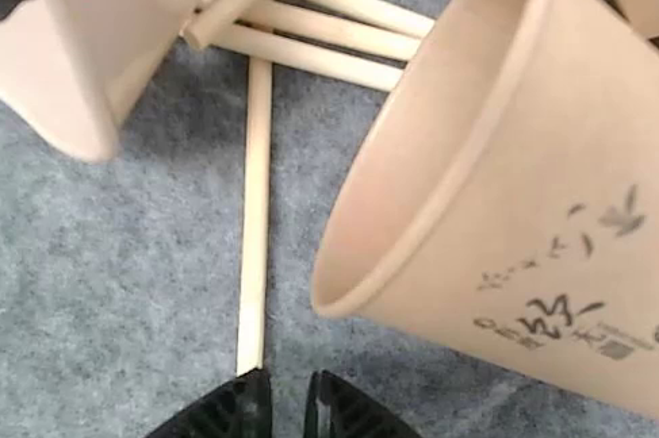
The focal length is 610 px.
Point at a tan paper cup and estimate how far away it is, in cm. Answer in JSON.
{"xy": [535, 216], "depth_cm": 8.5}
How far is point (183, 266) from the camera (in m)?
0.142
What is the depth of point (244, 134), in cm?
14.8
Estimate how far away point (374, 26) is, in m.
0.154
